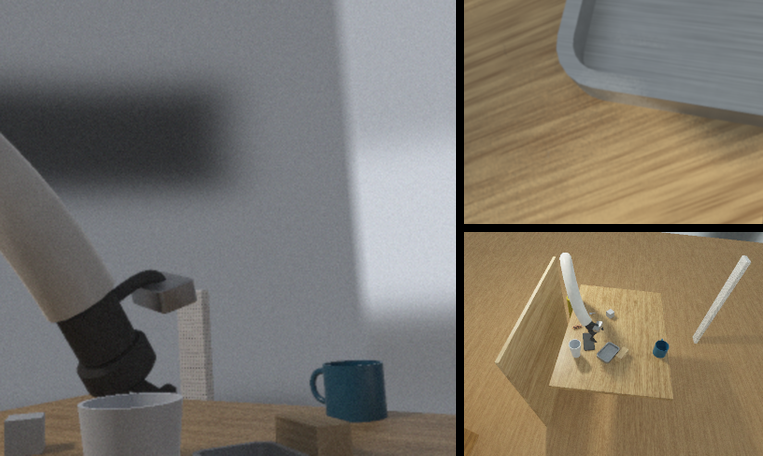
i need the depth for the spot at (479,150)
In cm, please.
Answer: Approx. 19.4cm.
Looking at this photo, what's the depth of the spot at (496,112) (cm)?
Answer: Approx. 19.6cm.
distance from the spot at (696,179) to the spot at (509,62) (cm)?
Answer: Approx. 10.3cm.
What depth would a depth sensor at the camera report for the spot at (696,179) (cm)?
Answer: Approx. 17.4cm.
Report the depth value at the spot at (483,68). In cm, please.
Answer: Approx. 20.2cm.
